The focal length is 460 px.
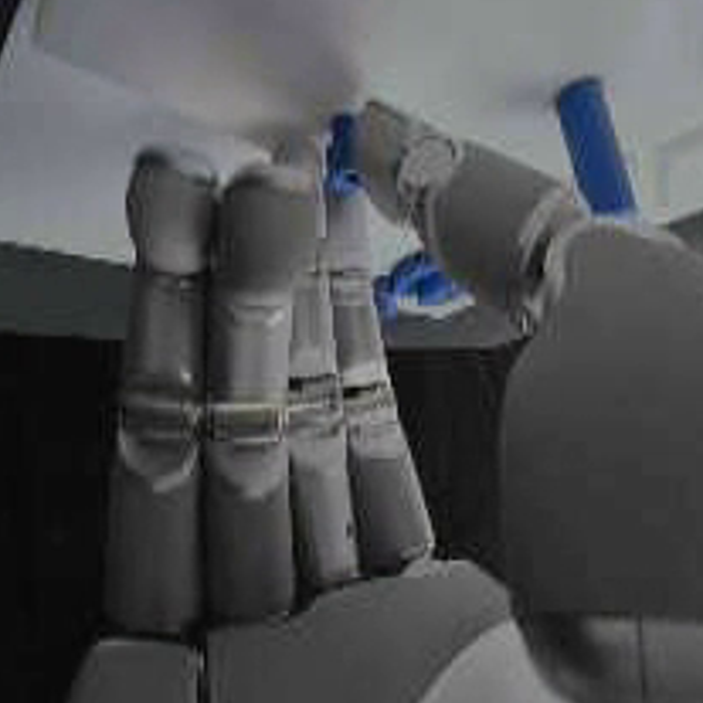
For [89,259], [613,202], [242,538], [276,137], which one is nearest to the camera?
[242,538]

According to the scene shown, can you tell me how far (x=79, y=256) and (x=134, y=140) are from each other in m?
0.100

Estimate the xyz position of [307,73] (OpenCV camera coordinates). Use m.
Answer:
(-0.013, -0.057, 0.110)

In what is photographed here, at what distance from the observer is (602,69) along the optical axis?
125 mm

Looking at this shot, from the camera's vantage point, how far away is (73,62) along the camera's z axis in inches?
3.71

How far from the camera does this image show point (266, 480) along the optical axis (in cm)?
8.7

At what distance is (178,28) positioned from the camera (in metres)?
0.088

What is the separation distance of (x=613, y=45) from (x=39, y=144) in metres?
0.182

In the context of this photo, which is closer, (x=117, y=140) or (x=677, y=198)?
(x=117, y=140)

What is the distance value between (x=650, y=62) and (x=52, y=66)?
18.5 cm

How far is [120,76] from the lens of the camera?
0.316ft

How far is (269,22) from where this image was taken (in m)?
0.092

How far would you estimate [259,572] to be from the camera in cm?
8.4

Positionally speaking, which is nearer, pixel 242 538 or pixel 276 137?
pixel 242 538

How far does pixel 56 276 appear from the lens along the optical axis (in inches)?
8.49

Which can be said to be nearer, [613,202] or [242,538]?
[242,538]

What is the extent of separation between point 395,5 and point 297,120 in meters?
0.043

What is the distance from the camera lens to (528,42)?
110 mm

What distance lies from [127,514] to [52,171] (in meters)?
0.104

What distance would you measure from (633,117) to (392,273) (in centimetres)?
16.3

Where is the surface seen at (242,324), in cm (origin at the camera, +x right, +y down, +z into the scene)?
(-2.1, -0.4, 8.6)

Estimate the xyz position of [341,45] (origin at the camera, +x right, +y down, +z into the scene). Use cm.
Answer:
(-0.4, -6.0, 10.3)

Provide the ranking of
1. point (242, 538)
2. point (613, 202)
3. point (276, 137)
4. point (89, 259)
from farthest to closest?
point (89, 259) → point (276, 137) → point (613, 202) → point (242, 538)
